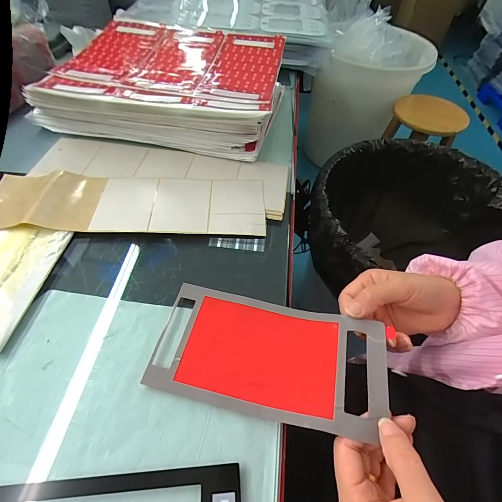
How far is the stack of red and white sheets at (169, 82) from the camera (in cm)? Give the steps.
Endpoints: (24, 87), (275, 115)
True span ≈ 40.4 cm
Span in pixels = √((275 − 24)² + (115 − 87)²) = 253 px
Focal length ≈ 300 px
Depth = focal length × true span / span in pixels = 300 × 40.4 / 253 = 47.9 cm
